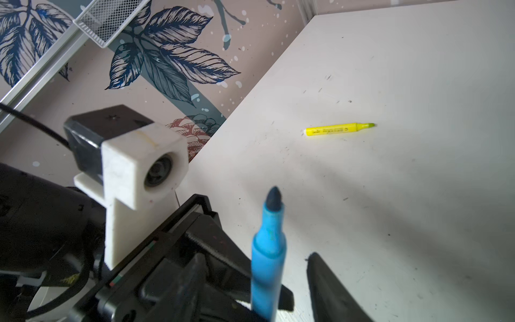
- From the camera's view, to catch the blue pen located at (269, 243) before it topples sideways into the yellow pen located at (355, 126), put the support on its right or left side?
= right
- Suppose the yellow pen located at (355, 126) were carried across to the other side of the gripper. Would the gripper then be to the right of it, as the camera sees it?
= yes
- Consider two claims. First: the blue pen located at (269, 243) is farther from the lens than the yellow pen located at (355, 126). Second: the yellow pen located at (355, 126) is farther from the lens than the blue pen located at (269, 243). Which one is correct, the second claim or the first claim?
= the second claim
